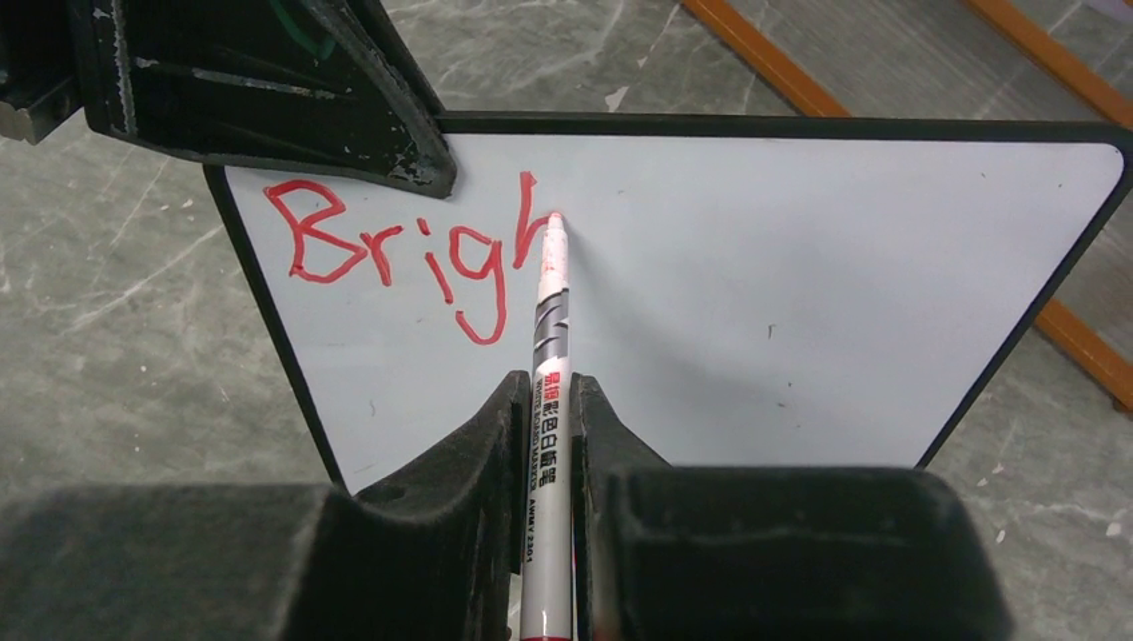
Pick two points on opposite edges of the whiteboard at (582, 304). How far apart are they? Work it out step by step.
True size ≈ 28.8 cm
Edge pixels: (278, 319), (1046, 282)
Size in the image = √((1046 − 278)² + (319 − 282)²) = 769 px
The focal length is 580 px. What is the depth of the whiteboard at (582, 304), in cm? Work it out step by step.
Depth = focal length × true size ÷ size in the image = 580 × 28.8 ÷ 769 = 21.7 cm
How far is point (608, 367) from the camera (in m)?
0.235
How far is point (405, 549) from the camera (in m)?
0.049
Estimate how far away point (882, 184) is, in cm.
18.7
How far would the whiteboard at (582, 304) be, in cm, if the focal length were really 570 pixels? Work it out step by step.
Depth = focal length × true size ÷ size in the image = 570 × 28.8 ÷ 769 = 21.3 cm
